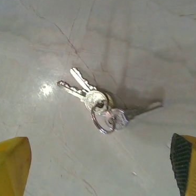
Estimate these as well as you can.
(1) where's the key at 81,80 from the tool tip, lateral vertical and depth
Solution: left: 0.014 m, up: 0.001 m and forward: 0.059 m
